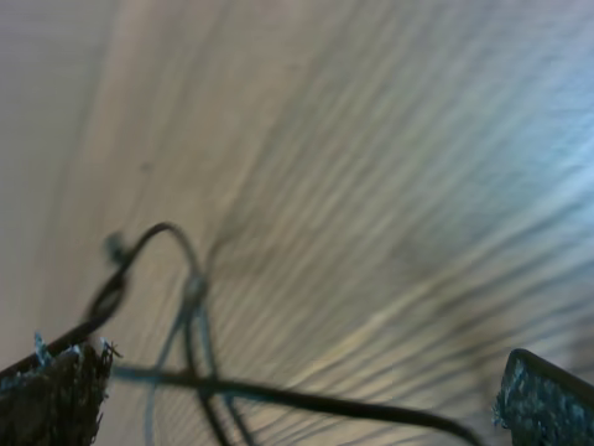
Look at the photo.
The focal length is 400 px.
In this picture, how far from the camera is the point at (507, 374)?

3.6 in

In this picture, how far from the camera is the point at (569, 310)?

5.1 in

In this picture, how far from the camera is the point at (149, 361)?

14.5 in

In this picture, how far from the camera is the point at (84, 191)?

18.8 in

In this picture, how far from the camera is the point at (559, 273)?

5.2 in

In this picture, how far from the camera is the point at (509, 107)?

5.6 in

